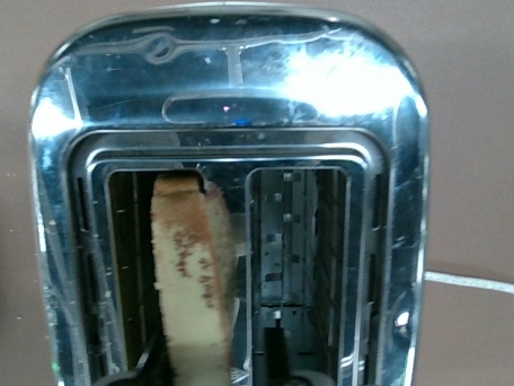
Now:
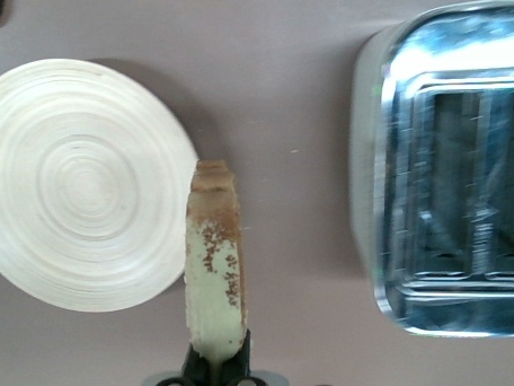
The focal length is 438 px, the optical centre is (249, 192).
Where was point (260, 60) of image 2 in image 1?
[21, 86]
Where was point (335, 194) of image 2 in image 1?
hidden
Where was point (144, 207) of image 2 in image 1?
out of view
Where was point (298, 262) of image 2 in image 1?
hidden
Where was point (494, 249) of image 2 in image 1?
out of view
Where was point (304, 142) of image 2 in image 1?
hidden
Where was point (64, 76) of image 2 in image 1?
out of view
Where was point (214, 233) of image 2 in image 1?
moved
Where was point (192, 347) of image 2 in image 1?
on the gripper
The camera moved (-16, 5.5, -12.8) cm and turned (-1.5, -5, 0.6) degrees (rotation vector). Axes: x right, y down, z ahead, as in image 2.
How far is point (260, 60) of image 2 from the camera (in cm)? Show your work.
Match in image 1: (21, 86)
Lens distortion: small
Corrected for the turn = (21, 86) rotated by (1.5, 5, -0.6) degrees = (65, 80)
Parallax in x = 65 - 260 = -195 px
Pixels from centre = 65 - 249 = -184 px
Depth = (focal length · move right - pixels from centre · move ahead) / parallax = (438 · (-16) - (-184) · (-12.8)) / (-195) = (-7008 - 2355.2) / (-195) = -9363.2 / (-195) = 48.0 cm
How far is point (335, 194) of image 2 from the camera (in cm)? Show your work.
Match in image 1: hidden, so can't triangulate
Depth ≈ 50.5 cm
